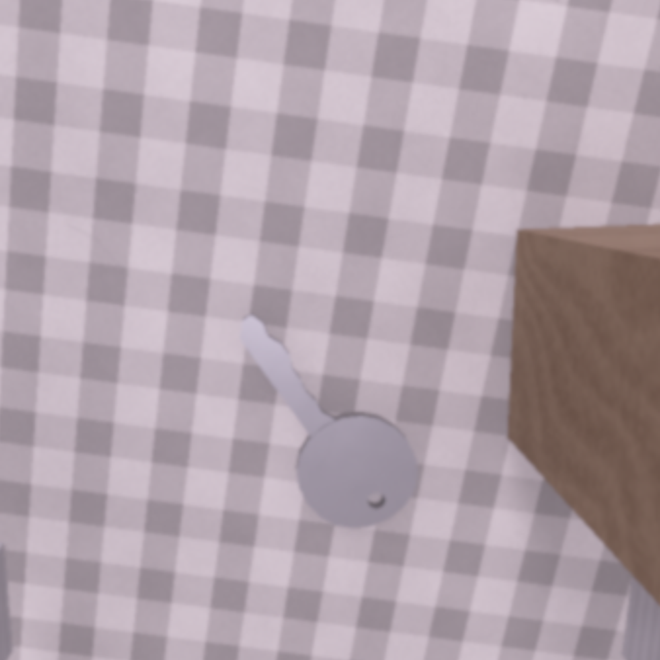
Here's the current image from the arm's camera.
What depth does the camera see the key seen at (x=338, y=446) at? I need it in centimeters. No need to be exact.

Roughly 15 cm

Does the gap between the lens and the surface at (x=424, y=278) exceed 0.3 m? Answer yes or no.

No

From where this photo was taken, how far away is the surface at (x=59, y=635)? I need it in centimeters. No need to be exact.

Roughly 16 cm

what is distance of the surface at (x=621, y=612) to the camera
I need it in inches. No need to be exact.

Roughly 7 in

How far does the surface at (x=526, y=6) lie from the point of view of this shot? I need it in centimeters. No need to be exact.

Roughly 14 cm

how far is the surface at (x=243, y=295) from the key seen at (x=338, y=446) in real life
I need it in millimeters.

Roughly 40 mm

